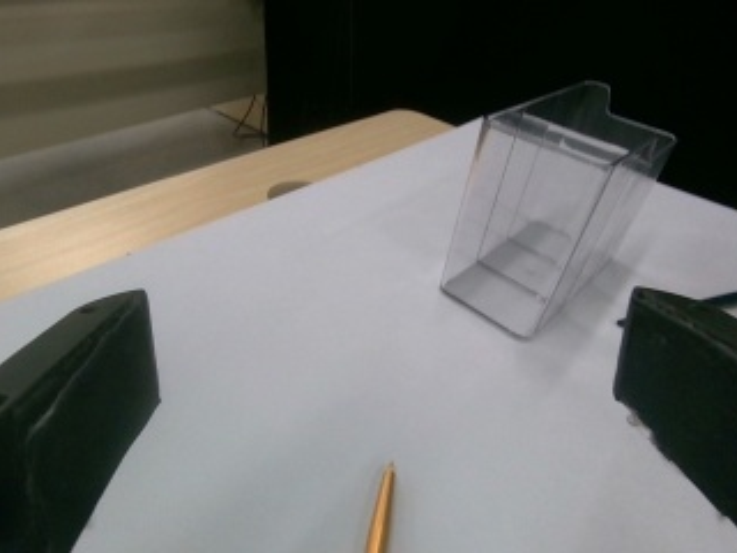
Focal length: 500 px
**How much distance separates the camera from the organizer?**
It's 226 mm away.

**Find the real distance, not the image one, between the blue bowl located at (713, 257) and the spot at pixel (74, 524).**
I don't see any blue bowl in this image.

